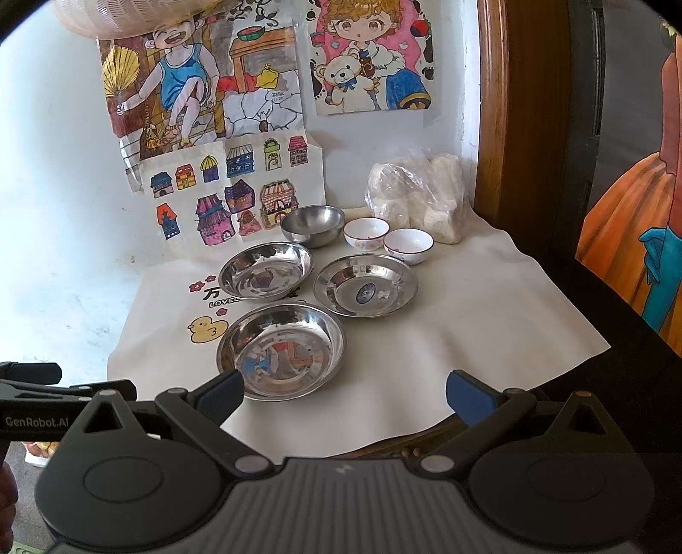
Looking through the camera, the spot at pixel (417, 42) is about 52.8cm away.
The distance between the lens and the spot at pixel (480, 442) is 5.8cm.
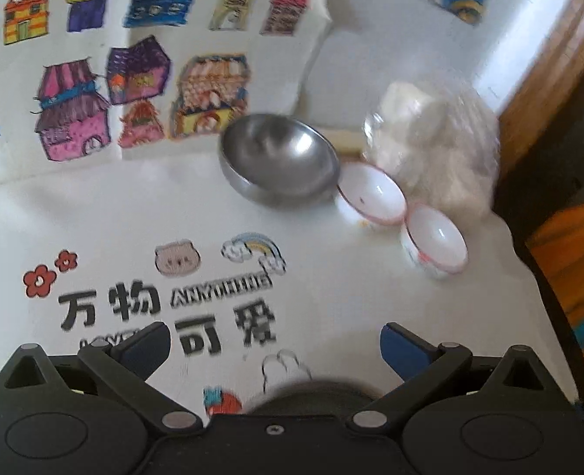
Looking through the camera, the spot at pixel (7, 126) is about 21.0cm away.
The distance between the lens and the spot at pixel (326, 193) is 31.1cm.
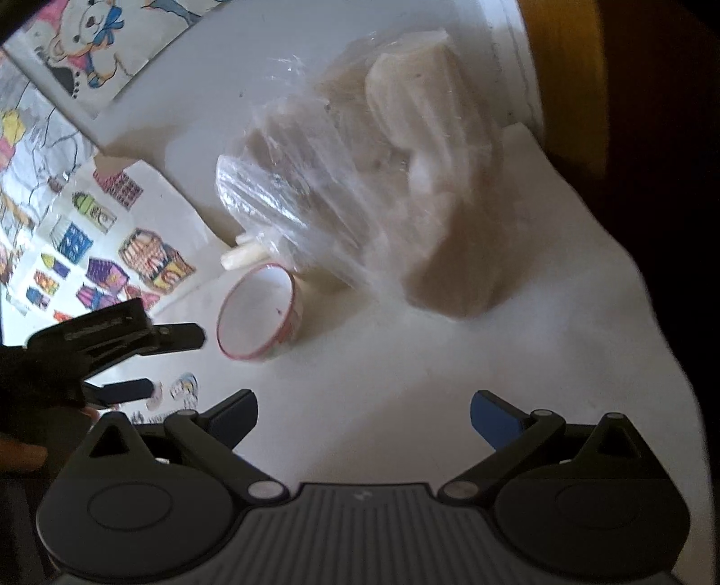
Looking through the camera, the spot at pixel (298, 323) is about 26.6cm away.
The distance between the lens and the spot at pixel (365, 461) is 20.8cm.
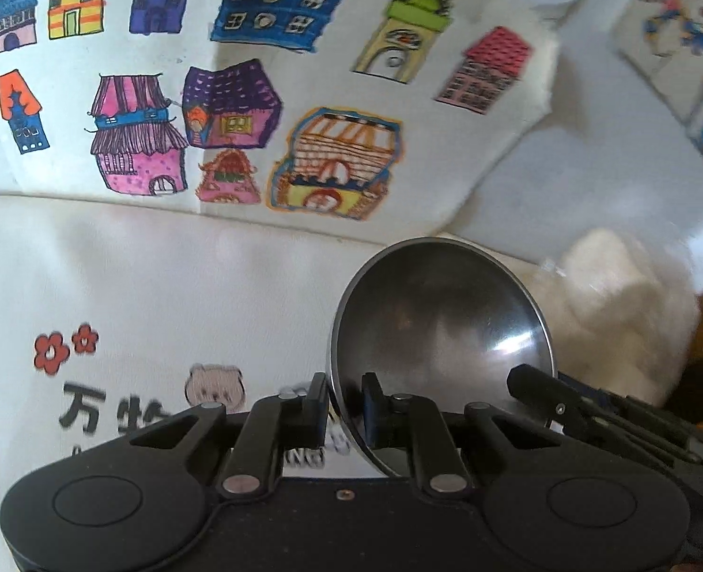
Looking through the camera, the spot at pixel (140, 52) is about 14.1cm away.
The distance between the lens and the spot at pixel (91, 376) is 18.7cm.
